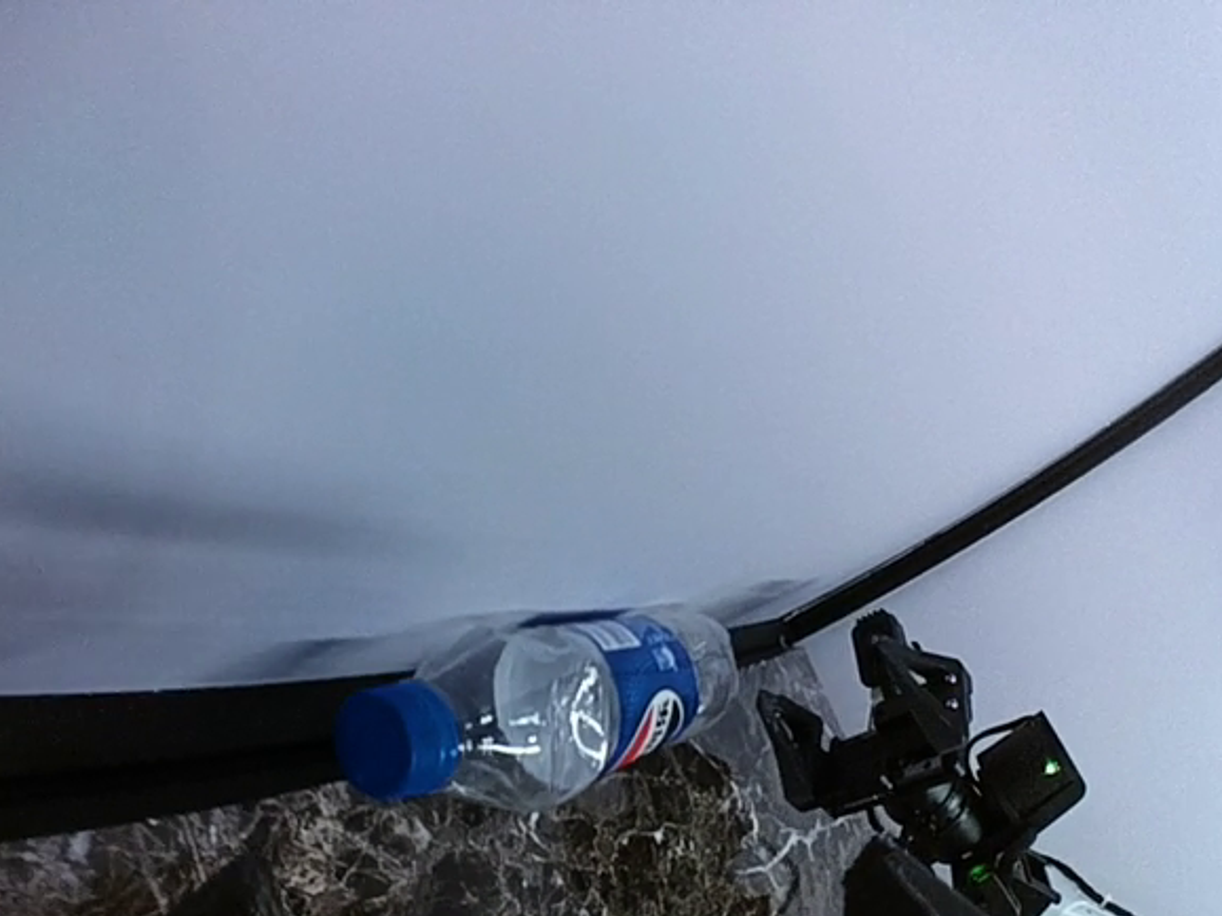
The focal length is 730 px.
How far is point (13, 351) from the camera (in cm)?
6.4
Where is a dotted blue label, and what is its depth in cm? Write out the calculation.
Location: (648, 659)
Endpoints: (624, 616), (658, 745)
Size in pixels = √((658 - 624)² + (745 - 616)²) = 133 px
Actual size ≈ 5.4 cm
Distance from the camera = focal length · actual size / size in pixels = 730 · 5.4 / 133 = 29.6 cm
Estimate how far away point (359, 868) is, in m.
0.185
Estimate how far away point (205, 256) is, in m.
0.067
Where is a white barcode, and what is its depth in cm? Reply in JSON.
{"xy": [613, 634], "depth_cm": 26.8}
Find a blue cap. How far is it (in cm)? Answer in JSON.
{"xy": [395, 733], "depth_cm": 17.2}
